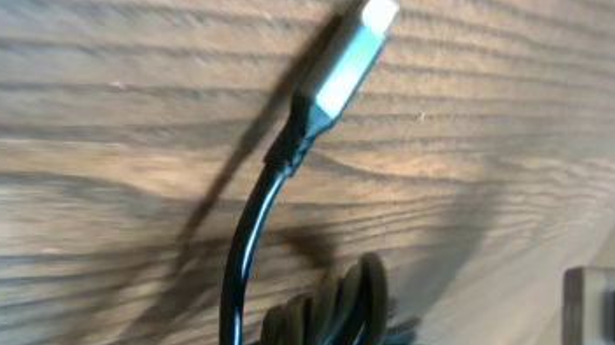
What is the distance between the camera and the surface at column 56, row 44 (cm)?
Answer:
8.0 cm
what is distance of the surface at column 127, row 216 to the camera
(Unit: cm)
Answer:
10.6 cm
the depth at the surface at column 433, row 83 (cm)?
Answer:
17.3 cm
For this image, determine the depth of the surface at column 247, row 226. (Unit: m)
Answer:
0.124 m
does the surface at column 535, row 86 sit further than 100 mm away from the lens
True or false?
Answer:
True
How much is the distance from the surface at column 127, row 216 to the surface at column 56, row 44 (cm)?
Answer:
3.6 cm
